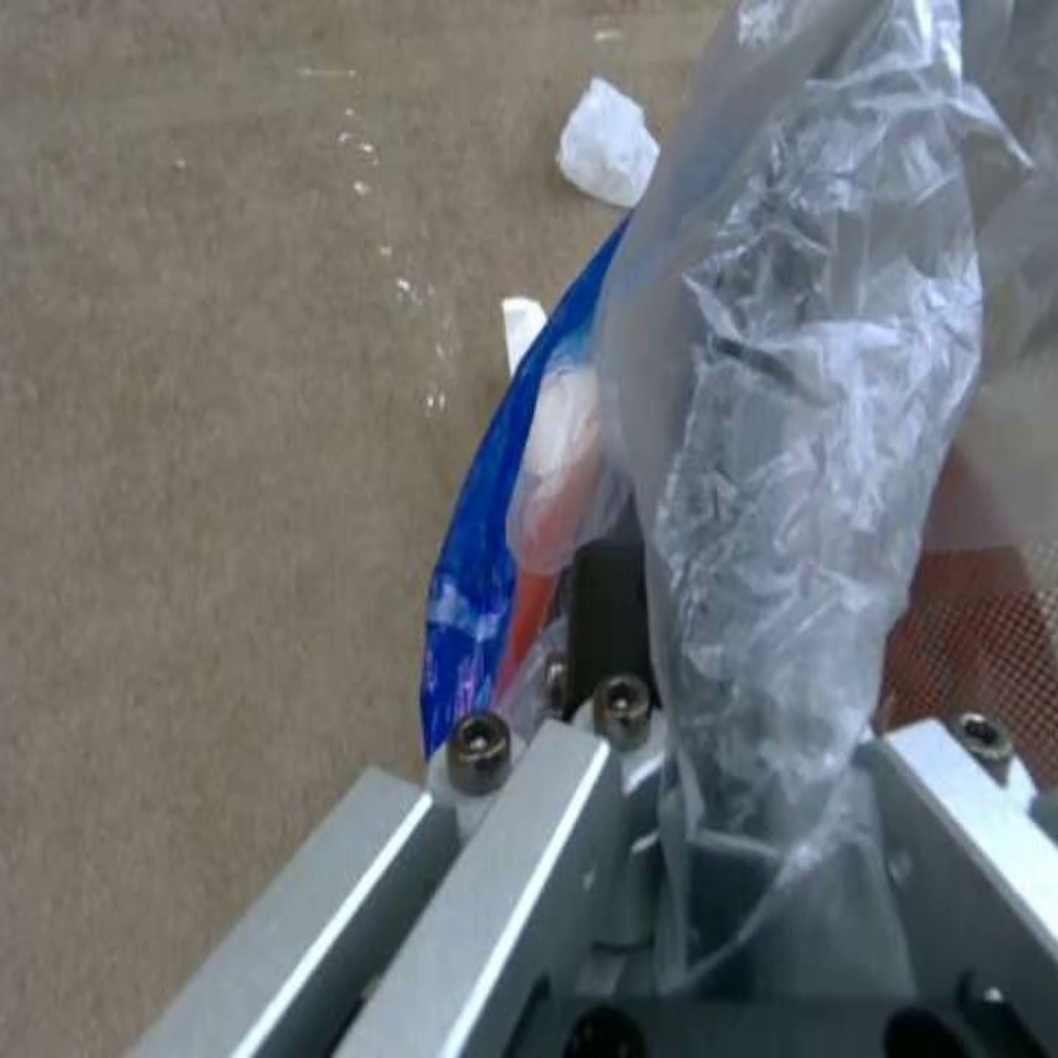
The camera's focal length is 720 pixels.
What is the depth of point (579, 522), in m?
0.135
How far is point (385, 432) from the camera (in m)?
0.464
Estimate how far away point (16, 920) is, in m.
0.330
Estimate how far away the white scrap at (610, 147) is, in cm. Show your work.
Actual size ≈ 8.0 cm
Opposite edges: (584, 190), (637, 104)
Apparent size = √((637 - 584)² + (190 - 104)²) = 101 px
Distance from the camera = focal length · actual size / apparent size = 720 · 8.0 / 101 = 57.0 cm
